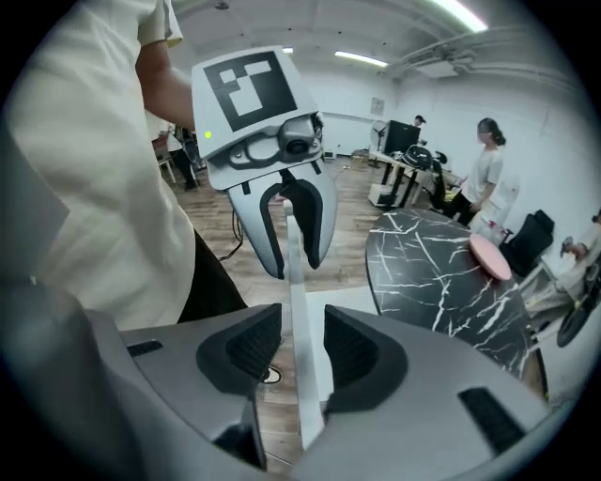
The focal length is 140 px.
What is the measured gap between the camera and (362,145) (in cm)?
424.5

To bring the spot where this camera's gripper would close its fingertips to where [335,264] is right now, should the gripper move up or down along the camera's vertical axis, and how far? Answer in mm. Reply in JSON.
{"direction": "down", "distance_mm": 178}

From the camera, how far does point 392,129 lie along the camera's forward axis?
1.33m

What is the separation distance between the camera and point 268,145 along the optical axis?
10.2cm

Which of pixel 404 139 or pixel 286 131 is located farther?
pixel 404 139

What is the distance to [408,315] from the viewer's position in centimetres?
23.6

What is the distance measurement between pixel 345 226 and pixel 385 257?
4.204 feet

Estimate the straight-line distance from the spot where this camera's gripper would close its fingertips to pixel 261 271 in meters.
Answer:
1.10

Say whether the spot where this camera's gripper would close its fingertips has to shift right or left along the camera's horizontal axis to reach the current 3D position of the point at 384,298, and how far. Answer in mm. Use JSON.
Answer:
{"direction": "right", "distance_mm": 185}

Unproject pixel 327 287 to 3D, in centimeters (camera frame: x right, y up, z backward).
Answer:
(19.1, -38.1, -103.7)

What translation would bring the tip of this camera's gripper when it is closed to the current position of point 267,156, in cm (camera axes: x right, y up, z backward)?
(-2.1, 11.9, 0.1)

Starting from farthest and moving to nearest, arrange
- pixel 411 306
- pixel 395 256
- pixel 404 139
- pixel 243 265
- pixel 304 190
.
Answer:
pixel 404 139 > pixel 243 265 > pixel 395 256 > pixel 411 306 > pixel 304 190

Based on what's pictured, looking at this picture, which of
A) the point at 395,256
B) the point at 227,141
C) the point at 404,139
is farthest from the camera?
the point at 404,139

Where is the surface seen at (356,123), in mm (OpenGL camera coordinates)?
(1778, 3751, -3761)

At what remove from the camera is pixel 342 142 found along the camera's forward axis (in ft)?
13.90

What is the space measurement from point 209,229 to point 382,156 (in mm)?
2311

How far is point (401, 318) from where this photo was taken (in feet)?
0.77

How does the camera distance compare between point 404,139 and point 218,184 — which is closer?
point 218,184

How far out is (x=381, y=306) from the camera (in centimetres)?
25.6

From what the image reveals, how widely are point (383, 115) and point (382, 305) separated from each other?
5.79m

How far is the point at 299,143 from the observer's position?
0.10 meters

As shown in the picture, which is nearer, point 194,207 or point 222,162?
point 222,162

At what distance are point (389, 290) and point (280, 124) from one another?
0.35m

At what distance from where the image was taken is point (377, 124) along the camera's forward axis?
326.7 centimetres

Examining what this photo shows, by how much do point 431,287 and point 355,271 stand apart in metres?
0.90

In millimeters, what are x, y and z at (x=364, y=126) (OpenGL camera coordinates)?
(2084, 3709, -3792)

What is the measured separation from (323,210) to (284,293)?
38.37 inches
